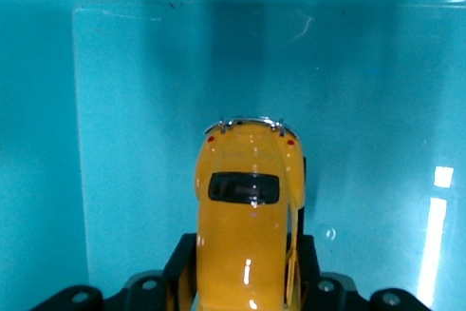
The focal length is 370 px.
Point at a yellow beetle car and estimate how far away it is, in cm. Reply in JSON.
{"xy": [249, 168], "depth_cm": 14.1}
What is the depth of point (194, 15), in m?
0.182
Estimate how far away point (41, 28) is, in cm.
18.5
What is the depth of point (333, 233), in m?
0.188
